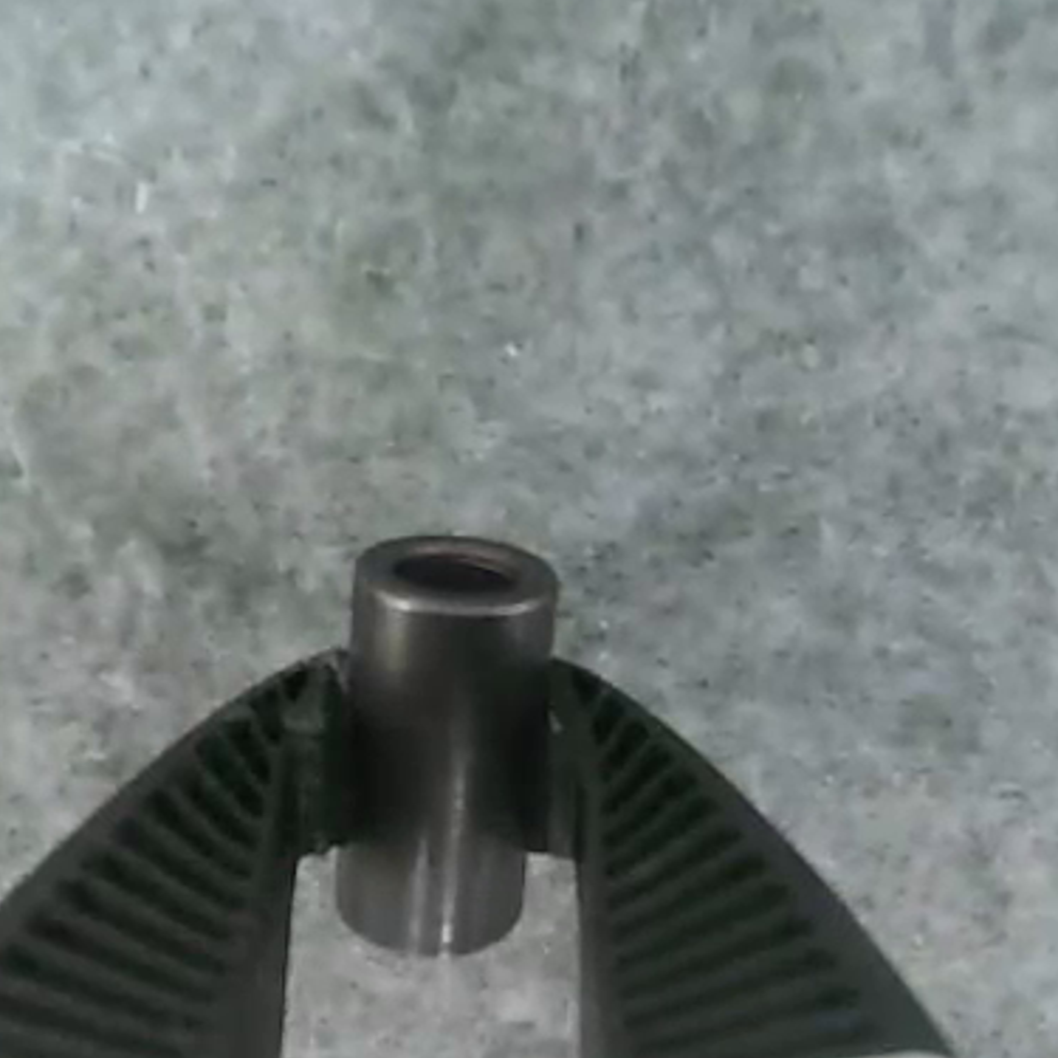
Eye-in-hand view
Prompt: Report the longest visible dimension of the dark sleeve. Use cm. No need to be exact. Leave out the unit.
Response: 4

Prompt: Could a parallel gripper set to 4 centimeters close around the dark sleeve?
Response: Yes

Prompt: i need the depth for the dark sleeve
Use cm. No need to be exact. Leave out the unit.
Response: 11

